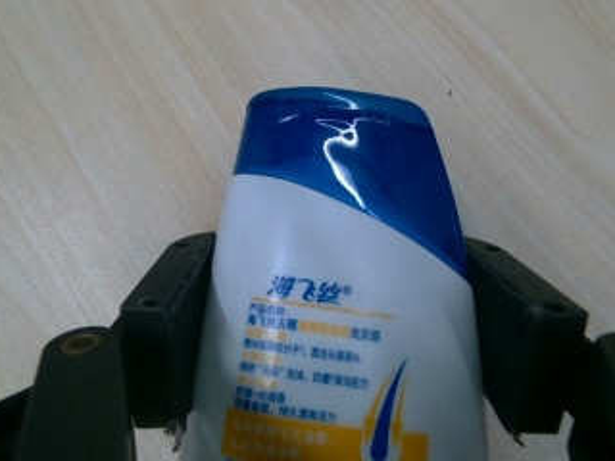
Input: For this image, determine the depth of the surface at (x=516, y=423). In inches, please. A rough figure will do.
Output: About 3 in
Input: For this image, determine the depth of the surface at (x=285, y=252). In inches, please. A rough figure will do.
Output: About 3 in
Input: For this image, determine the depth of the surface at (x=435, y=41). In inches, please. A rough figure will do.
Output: About 5 in
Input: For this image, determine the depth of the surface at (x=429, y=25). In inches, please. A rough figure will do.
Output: About 5 in
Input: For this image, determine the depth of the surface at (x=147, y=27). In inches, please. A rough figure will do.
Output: About 5 in
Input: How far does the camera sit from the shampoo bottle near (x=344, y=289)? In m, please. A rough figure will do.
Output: About 0.07 m
